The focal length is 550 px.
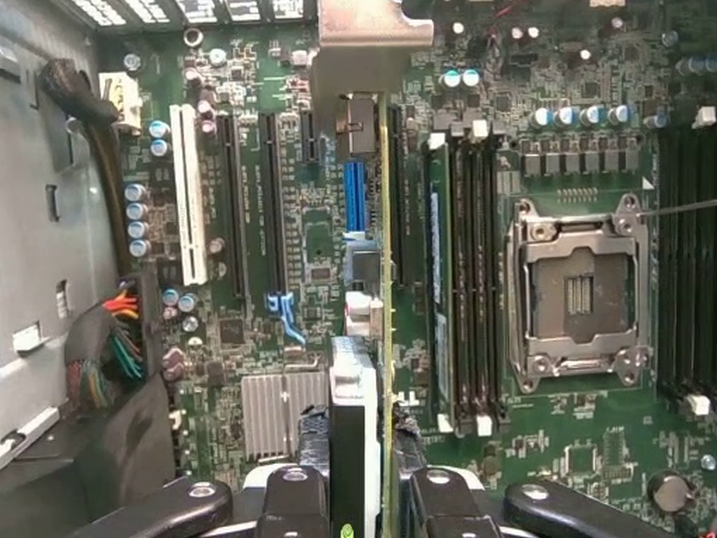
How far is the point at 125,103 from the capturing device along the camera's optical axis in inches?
9.69

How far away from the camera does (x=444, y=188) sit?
0.836ft

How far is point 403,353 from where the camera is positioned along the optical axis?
29.3 cm

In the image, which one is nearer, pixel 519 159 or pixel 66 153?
pixel 66 153

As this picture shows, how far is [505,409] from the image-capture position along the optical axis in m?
0.290

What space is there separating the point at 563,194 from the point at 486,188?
0.138 ft

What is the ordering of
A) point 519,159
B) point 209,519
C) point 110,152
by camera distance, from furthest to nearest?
point 519,159 → point 110,152 → point 209,519

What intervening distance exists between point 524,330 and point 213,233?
16.8 cm

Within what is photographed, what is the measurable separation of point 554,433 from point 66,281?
0.256 m

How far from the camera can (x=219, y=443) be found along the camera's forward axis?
0.288 meters

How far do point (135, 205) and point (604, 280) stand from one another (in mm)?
242

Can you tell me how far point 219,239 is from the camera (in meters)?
0.274

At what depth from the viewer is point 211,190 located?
0.896ft

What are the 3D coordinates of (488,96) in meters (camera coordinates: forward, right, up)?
(0.281, 0.066, 0.087)

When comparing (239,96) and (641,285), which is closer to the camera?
(239,96)

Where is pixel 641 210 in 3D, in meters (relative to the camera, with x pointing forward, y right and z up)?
(0.295, 0.148, 0.031)

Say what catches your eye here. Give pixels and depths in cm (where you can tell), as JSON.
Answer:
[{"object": "motherboard", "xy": [584, 440], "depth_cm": 30.8}, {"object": "gpu", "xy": [357, 396]}]

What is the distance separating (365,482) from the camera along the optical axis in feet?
0.412
